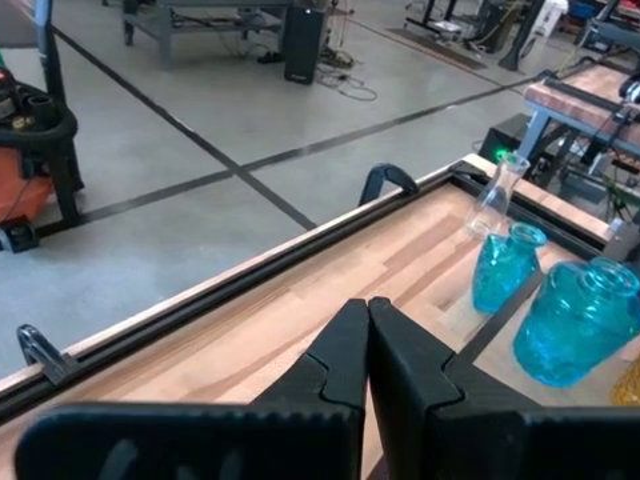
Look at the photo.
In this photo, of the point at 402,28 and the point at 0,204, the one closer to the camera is the point at 0,204.
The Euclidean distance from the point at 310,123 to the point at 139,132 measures 1.15 meters.
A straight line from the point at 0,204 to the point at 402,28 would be 5.95 meters long.
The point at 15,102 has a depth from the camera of 1.52 meters.
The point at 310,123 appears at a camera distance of 3.10 meters.
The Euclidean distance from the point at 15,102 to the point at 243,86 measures 2.06 meters.
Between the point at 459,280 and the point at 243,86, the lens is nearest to the point at 459,280.
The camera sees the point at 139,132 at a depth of 2.52 meters.
